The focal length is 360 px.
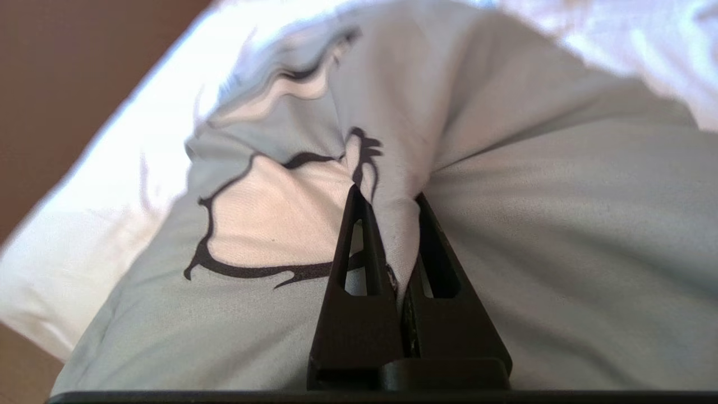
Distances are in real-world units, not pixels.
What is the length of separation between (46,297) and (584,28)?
0.766 m

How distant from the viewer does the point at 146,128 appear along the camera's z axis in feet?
1.718

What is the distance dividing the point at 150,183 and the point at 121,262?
107 millimetres

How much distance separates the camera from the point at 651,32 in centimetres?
46.6

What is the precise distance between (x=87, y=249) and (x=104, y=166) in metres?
0.128

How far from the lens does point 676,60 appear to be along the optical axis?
0.438 m

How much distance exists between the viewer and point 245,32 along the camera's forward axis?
60.6cm

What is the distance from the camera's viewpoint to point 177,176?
46.5 centimetres

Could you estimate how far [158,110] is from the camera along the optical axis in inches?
21.23

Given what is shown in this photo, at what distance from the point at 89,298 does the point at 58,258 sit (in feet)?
0.271

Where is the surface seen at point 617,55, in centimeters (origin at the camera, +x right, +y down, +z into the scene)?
(33.1, -19.2, 45.8)

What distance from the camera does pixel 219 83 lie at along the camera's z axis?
0.549 metres

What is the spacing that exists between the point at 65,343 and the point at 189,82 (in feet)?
1.270

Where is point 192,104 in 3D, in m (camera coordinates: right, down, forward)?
(-0.248, -0.148, 0.532)

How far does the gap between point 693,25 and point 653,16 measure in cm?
4.6

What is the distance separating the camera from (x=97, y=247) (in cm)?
43.3

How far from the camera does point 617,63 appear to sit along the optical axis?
1.483 feet

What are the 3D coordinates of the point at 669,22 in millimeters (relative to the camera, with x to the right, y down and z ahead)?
(403, -238, 465)
